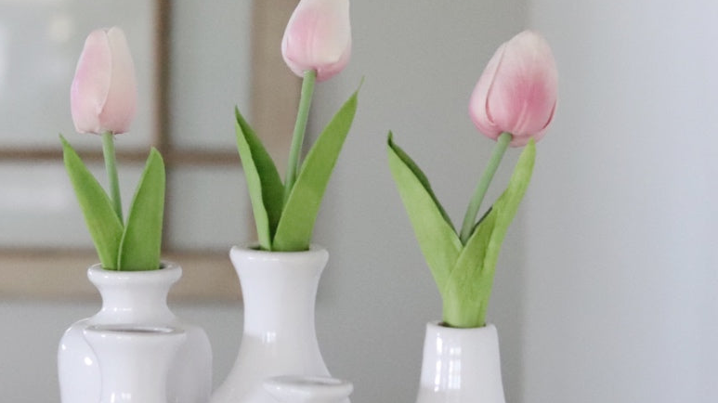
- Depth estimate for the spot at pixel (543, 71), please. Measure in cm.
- Approx. 88.9 centimeters.
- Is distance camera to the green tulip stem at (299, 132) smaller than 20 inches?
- No.
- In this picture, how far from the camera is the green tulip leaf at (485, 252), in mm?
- Approx. 901 millimeters.
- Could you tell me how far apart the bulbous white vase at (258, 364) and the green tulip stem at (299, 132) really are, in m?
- Approx. 0.106 meters.
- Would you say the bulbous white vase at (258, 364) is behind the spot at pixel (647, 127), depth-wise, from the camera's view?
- No.
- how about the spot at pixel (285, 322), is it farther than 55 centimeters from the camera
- Yes.
